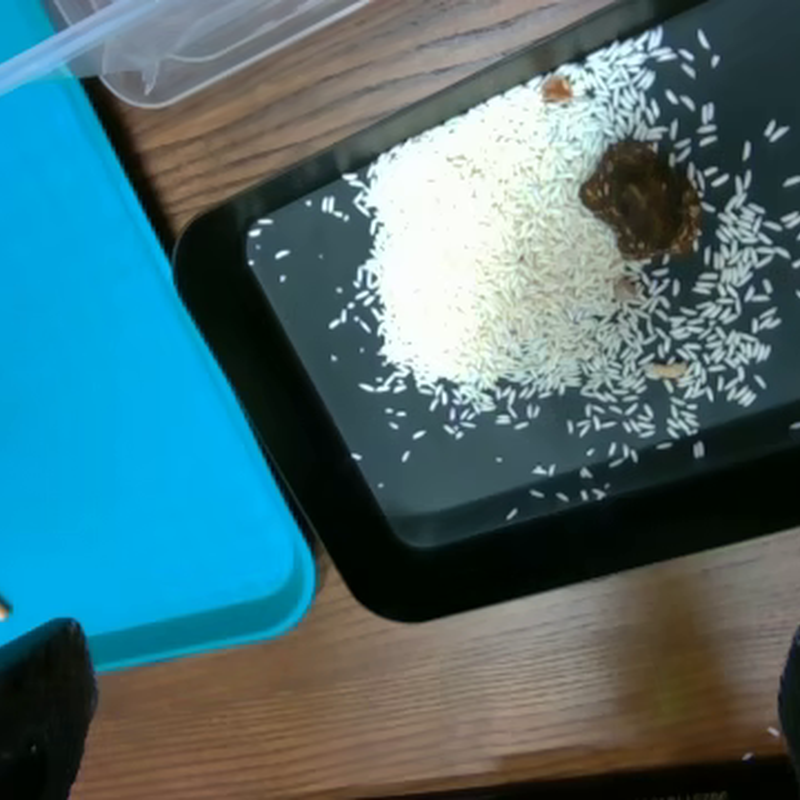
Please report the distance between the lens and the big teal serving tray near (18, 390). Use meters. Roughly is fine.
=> 0.34m
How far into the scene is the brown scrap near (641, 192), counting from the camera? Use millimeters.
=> 238mm
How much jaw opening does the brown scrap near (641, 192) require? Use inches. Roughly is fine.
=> 1in
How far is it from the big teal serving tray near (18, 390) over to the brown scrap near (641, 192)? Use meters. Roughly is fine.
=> 0.29m
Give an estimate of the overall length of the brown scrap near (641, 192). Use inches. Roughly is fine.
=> 2in
